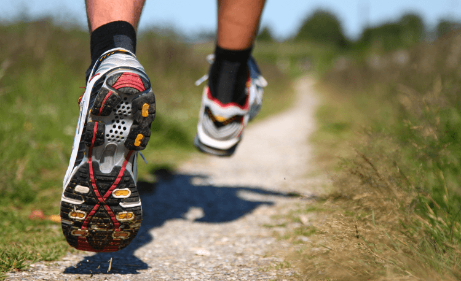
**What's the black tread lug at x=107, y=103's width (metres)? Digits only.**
0.027

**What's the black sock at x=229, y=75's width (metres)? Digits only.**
0.076

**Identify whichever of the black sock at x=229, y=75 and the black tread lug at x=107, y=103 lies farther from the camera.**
black sock

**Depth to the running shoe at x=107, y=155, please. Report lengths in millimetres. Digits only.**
661

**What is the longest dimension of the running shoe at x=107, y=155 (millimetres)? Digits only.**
276

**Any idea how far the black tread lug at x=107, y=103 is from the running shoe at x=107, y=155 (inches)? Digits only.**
3.0

